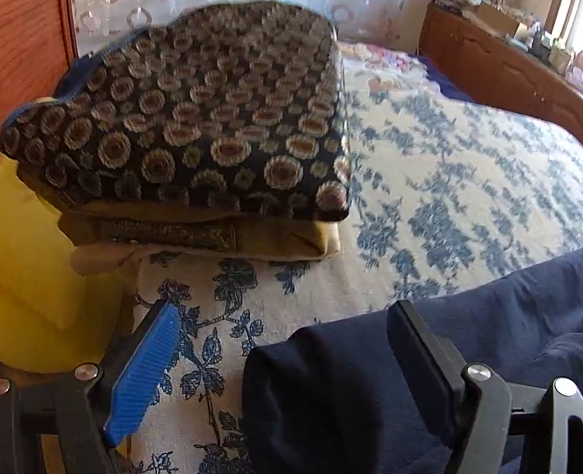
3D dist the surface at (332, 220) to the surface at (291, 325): 2.4 inches
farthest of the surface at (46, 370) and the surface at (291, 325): The surface at (46, 370)
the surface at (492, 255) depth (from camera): 8.7 inches
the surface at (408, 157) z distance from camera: 11.2 inches
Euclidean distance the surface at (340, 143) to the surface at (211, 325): 4.4 inches
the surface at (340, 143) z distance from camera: 6.2 inches
